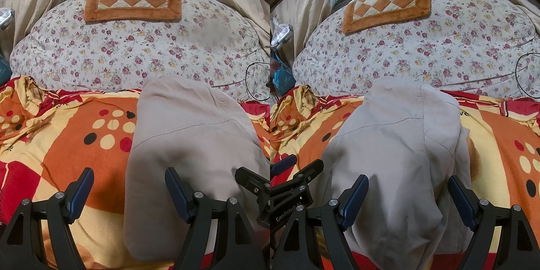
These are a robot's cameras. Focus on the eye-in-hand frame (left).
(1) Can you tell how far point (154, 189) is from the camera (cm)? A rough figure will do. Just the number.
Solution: 12
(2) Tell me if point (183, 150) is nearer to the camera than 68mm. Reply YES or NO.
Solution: NO.
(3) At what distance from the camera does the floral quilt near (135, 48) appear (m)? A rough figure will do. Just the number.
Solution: 0.40
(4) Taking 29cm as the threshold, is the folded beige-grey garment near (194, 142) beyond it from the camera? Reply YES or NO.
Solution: NO.
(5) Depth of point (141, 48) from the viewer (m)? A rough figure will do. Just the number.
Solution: 0.40
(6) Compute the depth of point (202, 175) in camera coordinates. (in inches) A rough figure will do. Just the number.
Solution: 5
